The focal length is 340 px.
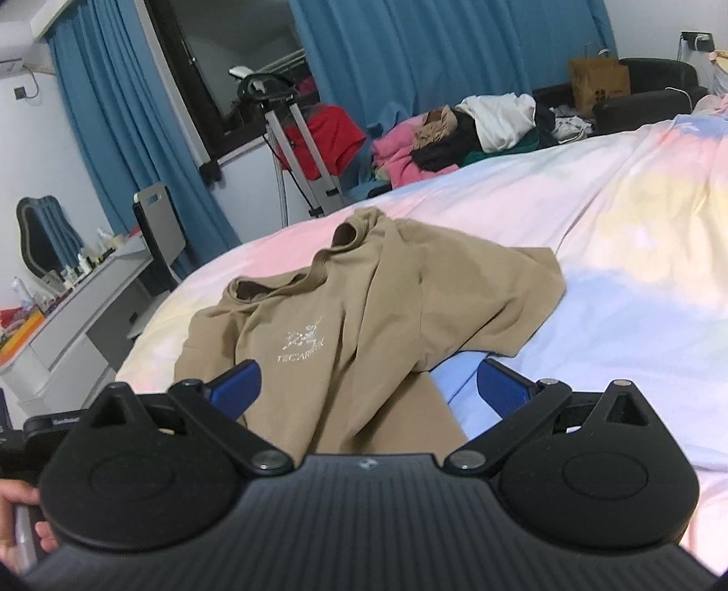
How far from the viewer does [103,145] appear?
4.649ft

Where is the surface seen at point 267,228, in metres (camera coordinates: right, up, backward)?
(-0.585, 0.340, -1.837)

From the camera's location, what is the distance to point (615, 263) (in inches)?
11.25

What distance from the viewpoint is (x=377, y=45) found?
121.1 cm

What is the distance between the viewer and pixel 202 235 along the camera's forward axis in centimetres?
171.6

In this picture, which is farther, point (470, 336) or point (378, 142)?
point (378, 142)

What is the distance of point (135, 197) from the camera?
1.105m

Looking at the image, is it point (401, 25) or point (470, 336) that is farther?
point (401, 25)

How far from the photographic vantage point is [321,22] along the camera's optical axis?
1145 mm

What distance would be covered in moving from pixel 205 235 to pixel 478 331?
179.3cm

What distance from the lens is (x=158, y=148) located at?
1.465 metres

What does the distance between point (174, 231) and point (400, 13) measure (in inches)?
57.71

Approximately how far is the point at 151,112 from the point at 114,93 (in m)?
0.336

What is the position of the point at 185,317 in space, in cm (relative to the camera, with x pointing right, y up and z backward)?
(-32.9, -5.3, -53.6)

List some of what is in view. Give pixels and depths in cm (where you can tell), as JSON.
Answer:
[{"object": "cluttered desk", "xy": [81, 309], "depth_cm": 100.4}, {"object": "bed", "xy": [637, 227], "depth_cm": 30.6}, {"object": "paper bag", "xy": [595, 82], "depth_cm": 101.2}, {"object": "tripod", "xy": [291, 135]}]

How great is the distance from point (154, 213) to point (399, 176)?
1.061 m

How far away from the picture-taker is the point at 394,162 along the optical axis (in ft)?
4.083

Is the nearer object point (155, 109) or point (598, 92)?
point (598, 92)
